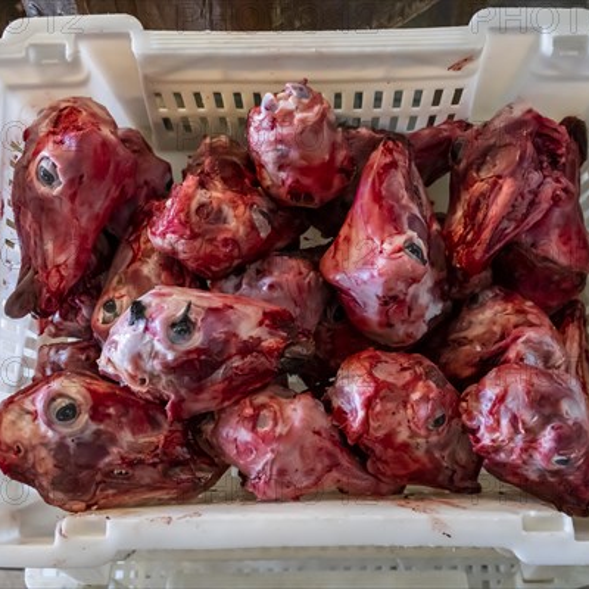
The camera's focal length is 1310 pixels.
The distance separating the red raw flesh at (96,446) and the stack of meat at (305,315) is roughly 0.2m.
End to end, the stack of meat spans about 0.5m.
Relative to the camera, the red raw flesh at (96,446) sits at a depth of 1.2m.
